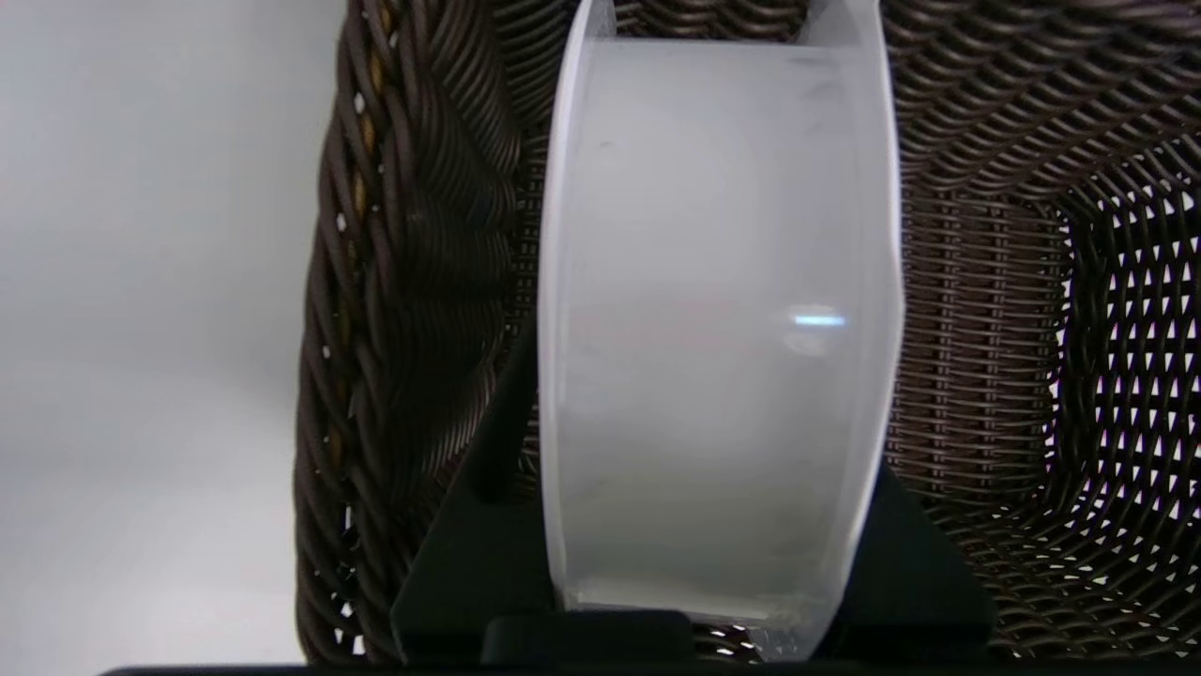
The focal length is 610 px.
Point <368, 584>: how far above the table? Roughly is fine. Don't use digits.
Ten centimetres
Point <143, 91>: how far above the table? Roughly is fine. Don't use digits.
Zero centimetres
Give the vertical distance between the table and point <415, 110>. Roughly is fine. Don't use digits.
Ten centimetres
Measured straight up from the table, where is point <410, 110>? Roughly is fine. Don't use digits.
Ten centimetres
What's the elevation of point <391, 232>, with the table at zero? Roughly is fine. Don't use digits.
Ten centimetres
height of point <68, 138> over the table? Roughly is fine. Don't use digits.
Zero centimetres
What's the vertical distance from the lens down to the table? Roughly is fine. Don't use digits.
Twenty-three centimetres
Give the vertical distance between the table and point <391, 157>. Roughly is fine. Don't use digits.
Eleven centimetres
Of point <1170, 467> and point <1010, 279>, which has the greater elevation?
Point <1170, 467>
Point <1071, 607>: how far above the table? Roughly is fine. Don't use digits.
Seven centimetres
